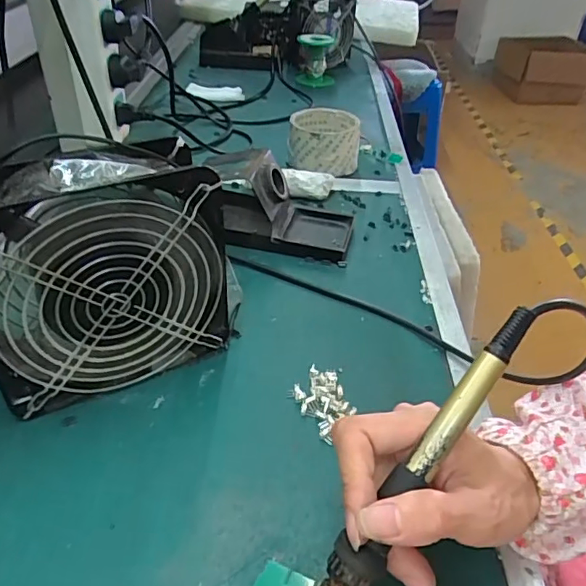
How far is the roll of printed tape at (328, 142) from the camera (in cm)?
63.8
